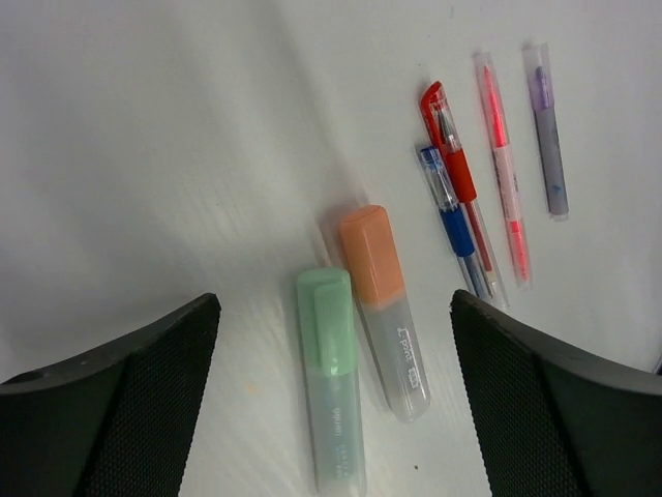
Roughly how long would you say the orange cap near (366,235) is? Answer: Around 45 mm, longest side.
Would you mind estimating how wide the mint green cap near (325,287) is? Answer: My estimate is 24 mm.
which of the red pen near (435,109) and the orange cap near (366,235) does the camera see from farther away Answer: The red pen lies farther out.
what is distance of the mint green cap near (325,287) to the camera Answer: Approximately 178 mm.
Grasp planning: width of the orange cap near (366,235)? Answer: Close to 23 mm.
Could you tell me how far apart the mint green cap near (325,287) and the orange cap near (366,235) really are? Answer: Around 29 mm, point to point.
The mint green cap near (325,287) length? Answer: Around 48 mm, longest side.
